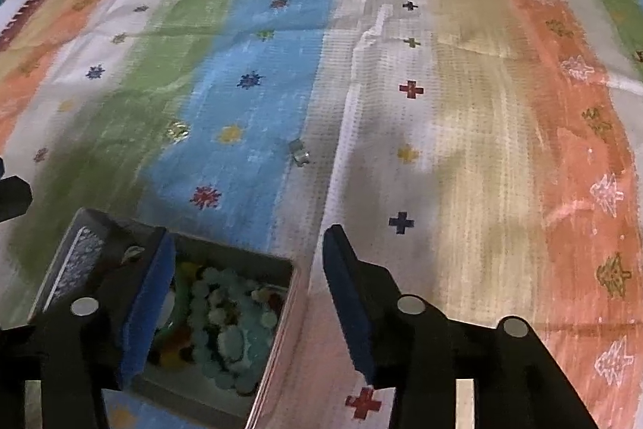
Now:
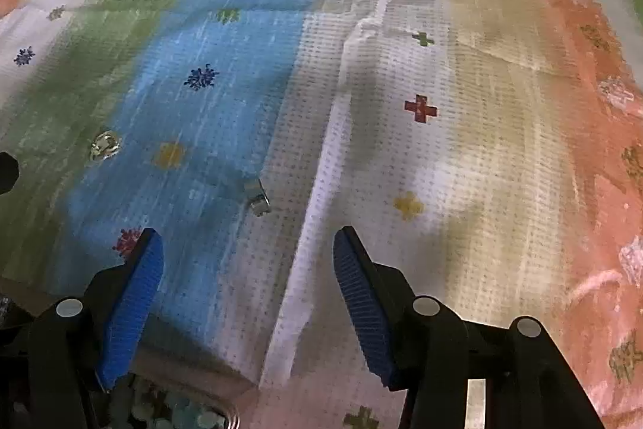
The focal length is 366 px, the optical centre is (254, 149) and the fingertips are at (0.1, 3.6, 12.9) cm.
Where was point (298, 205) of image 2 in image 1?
[328, 158]
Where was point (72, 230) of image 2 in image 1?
[155, 192]
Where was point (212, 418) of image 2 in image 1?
[273, 318]
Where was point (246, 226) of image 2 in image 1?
[292, 175]
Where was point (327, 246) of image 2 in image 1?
[351, 185]
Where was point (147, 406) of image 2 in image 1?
[221, 312]
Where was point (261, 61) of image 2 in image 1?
[294, 66]
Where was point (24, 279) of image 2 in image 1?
[118, 226]
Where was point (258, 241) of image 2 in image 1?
[301, 184]
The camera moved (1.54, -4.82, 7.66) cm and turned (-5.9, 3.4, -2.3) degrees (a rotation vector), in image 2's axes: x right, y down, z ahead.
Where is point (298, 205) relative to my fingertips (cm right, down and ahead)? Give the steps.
Match in image 1: (328, 158)
Lens distortion: small
Without the rotation = (328, 158) rotated by (5.9, -3.4, 2.3) degrees = (306, 123)
Parallax in y = 123 - 205 = -82 px
Pixels from centre = 123 - 149 = -26 px
Depth = (focal length * move down - pixels from centre * move ahead) / parallax = (366 * (-4.82) - (-26) * 7.66) / (-82) = (-1764.12 - (-199.16)) / (-82) = -1564.96 / (-82) = 19.1 cm
Right of the camera = (x - centre x) * depth / focal length = (298 - 254) * 19.1 / 366 = 2.3 cm
Down from the camera = (y - centre y) * depth / focal length = (205 - 149) * 19.1 / 366 = 2.9 cm
Offset = (right, down, depth) - fingertips = (2.3, 2.9, 19.1) - (0.1, 3.6, 12.9) = (2.2, -0.7, 6.2) cm
Would the fingertips close on that exact spot? no
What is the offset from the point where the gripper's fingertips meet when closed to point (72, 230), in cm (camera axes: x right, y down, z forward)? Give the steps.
Match in image 1: (155, 192)
Lens distortion: too large to triangulate
Depth by eye ≈ 20.2 cm
Right of the camera ≈ -11.2 cm
Down from the camera ≈ 5.0 cm
Offset = (right, down, depth) - fingertips = (-11.2, 5.0, 20.2) - (0.1, 3.6, 12.9) = (-11.3, 1.4, 7.3) cm
Would the fingertips close on that exact spot? no
